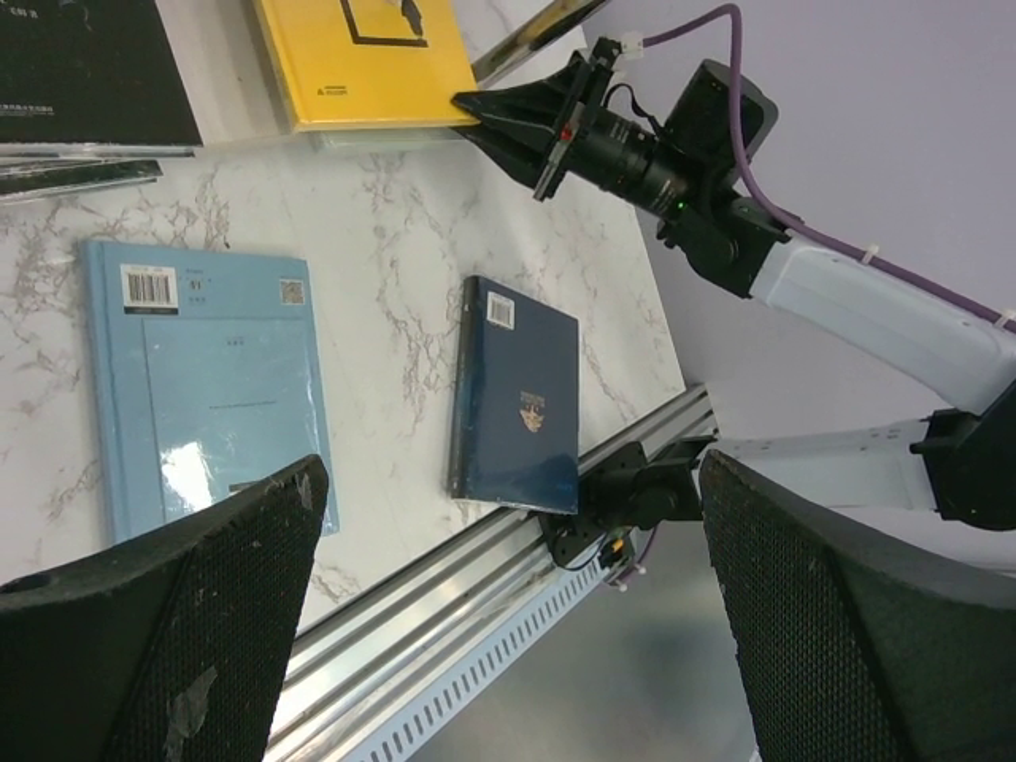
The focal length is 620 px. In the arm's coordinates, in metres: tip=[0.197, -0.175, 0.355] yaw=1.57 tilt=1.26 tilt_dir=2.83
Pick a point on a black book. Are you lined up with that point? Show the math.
Black book: at (89, 78)
Going straight down, the gripper lands at: (141, 513)
Gap right in the image ≈ -0.080 m
Gap up in the image ≈ 0.188 m
Image right, in the arm's axes = (cos(yaw), sin(yaw)) = (cos(1.57), sin(1.57)) = (0.001, 1.000)
Image up, in the arm's axes = (-sin(yaw), cos(yaw)) = (-1.000, 0.001)
Move = gap right · image right + gap up · image up = -0.080 · (0.001, 1.000) + 0.188 · (-1.000, 0.001) = (-0.188, -0.080) m
Target = tip + move = (0.197, -0.175) + (-0.188, -0.080) = (0.009, -0.255) m
Distance to move = √((-0.188)² + (-0.080)²) = 0.204 m
Lined up (within 0.02 m)? 0.204 ≥ 0.02, so no
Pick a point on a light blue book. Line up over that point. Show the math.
Light blue book: at (202, 334)
Going straight down, the gripper lands at: (141, 513)
Gap right in the image ≈ 0.019 m
Gap up in the image ≈ 0.122 m
Image right, in the arm's axes = (cos(yaw), sin(yaw)) = (cos(1.57), sin(1.57)) = (0.001, 1.000)
Image up, in the arm's axes = (-sin(yaw), cos(yaw)) = (-1.000, 0.001)
Move = gap right · image right + gap up · image up = 0.019 · (0.001, 1.000) + 0.122 · (-1.000, 0.001) = (-0.122, 0.019) m
Target = tip + move = (0.197, -0.175) + (-0.122, 0.019) = (0.075, -0.156) m
Distance to move = √((-0.122)² + 0.019²) = 0.123 m
Lined up to begin with (within 0.02 m)? 0.123 ≥ 0.02, so no
